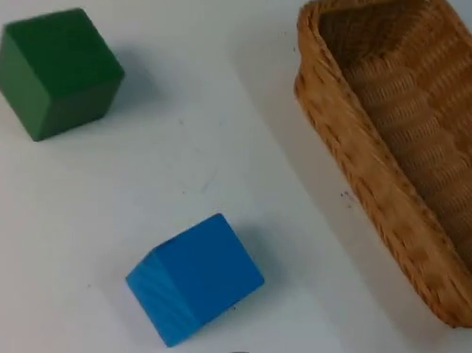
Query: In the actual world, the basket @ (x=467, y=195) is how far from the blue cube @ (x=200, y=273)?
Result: ~31.0cm
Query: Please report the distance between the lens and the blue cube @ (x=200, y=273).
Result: ~31.8cm
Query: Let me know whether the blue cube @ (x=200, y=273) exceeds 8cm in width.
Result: no
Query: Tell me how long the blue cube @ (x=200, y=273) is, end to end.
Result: ~6.9cm
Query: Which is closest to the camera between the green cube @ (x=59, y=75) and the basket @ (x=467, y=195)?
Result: the green cube
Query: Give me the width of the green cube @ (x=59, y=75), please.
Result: ~6.9cm
